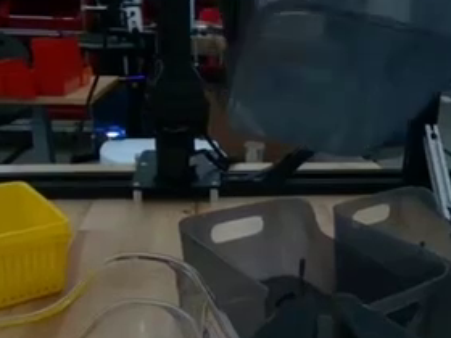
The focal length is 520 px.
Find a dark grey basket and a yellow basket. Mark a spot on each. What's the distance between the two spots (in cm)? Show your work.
Dark grey basket: at (260, 251), depth ≈ 51.7 cm
Yellow basket: at (10, 242), depth ≈ 43.0 cm
Gap across the image ≈ 20.3 cm
Depth gap = 51.7 − 43.0 = 8.7 cm
Distance = √(gap across the image² + depth gap²) = √(20.3² + 8.7²) = 22.1 cm
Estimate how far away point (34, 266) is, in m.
0.458
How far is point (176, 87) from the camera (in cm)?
68.2
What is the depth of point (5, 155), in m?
3.239
